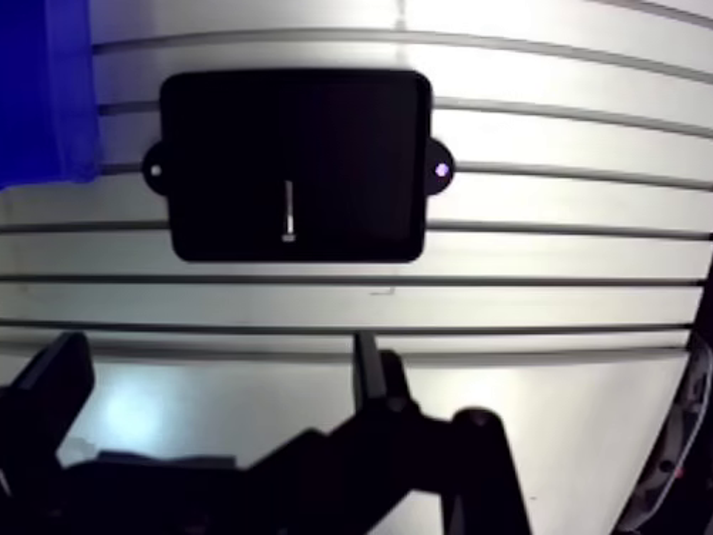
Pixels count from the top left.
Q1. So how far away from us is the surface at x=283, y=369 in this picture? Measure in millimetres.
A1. ~481 millimetres

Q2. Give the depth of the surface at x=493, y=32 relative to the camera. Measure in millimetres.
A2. ~378 millimetres

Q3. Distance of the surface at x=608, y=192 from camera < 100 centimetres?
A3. Yes

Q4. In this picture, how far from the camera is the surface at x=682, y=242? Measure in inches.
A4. ~18 inches

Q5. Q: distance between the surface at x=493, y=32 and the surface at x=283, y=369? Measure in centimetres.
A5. ~33 centimetres

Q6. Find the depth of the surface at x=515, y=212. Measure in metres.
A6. ~0.44 metres

